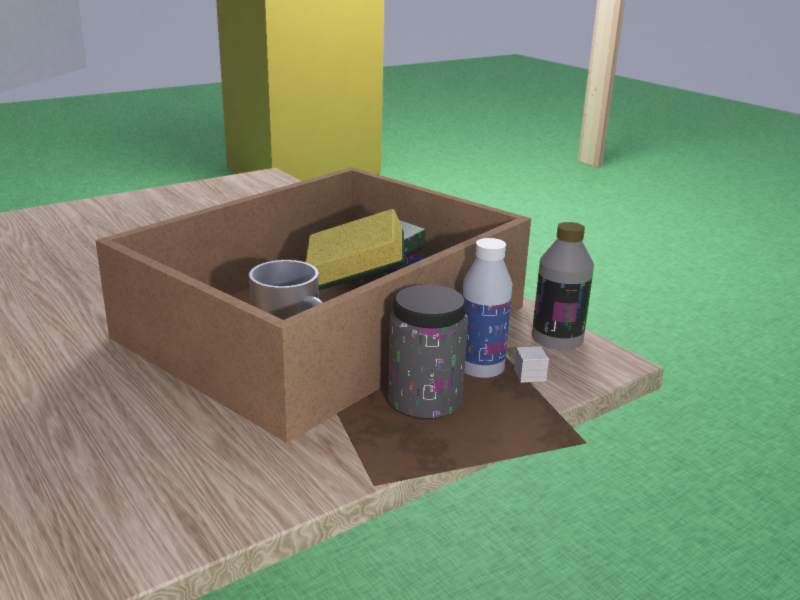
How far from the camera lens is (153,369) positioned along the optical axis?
2.888 feet

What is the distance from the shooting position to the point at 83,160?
3.779 meters

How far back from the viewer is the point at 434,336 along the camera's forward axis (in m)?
0.760

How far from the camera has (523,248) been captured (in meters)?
0.999

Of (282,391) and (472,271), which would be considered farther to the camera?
(472,271)

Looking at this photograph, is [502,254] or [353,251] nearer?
[502,254]

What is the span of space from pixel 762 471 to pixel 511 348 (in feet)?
3.676

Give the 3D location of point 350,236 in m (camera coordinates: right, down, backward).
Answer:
(-0.057, -0.073, -0.941)

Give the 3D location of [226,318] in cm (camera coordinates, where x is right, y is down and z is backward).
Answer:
(-16.2, 1.7, -76.8)

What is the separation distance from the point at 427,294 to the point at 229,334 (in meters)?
0.192

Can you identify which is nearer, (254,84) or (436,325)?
(436,325)

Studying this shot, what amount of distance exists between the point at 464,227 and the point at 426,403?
1.073ft

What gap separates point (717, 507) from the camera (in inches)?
66.05

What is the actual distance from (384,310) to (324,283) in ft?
0.457

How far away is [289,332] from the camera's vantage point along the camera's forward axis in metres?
0.724

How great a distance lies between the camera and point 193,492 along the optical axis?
699 mm

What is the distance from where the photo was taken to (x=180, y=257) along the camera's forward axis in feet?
3.179
